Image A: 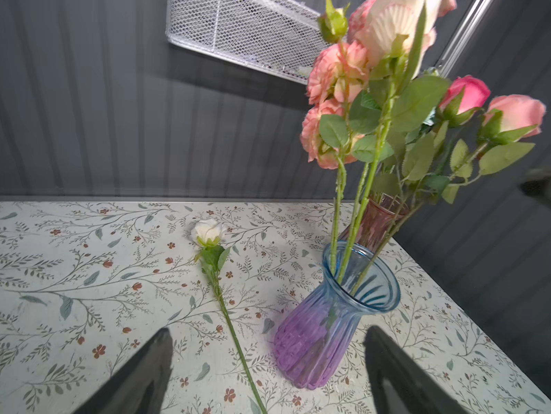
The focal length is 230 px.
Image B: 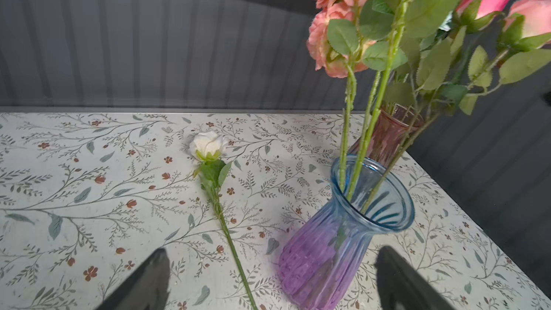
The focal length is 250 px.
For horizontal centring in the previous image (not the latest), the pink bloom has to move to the left.
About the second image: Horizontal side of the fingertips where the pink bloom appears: right
